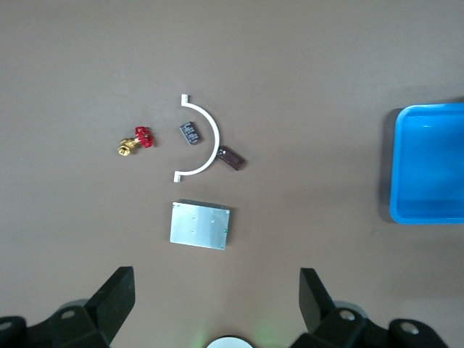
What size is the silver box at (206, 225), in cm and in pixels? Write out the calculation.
Physical size ≈ 13.0 cm
Edge pixels: (171, 220), (227, 228)
Apparent size = √((227 − 171)² + (228 − 220)²) = 57 px
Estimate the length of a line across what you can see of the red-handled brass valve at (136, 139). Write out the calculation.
Physical size ≈ 7.3 cm
Edge pixels: (120, 145), (151, 134)
Apparent size = √((151 − 120)² + (145 − 134)²) = 33 px
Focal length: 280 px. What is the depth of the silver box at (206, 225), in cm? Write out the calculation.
Depth = focal length × physical size ÷ apparent size = 280 × 13.0 ÷ 57 = 63.9 cm
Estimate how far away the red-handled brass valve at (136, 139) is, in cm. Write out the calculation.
Depth = focal length × physical size ÷ apparent size = 280 × 7.3 ÷ 33 = 61.9 cm
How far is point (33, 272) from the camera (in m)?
0.733
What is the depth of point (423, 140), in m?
0.622
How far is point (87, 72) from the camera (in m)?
0.635
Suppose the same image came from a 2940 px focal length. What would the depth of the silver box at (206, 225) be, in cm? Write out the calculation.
Depth = focal length × physical size ÷ apparent size = 2940 × 13.0 ÷ 57 = 670.5 cm
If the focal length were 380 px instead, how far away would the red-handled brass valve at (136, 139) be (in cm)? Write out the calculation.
Depth = focal length × physical size ÷ apparent size = 380 × 7.3 ÷ 33 = 84.1 cm
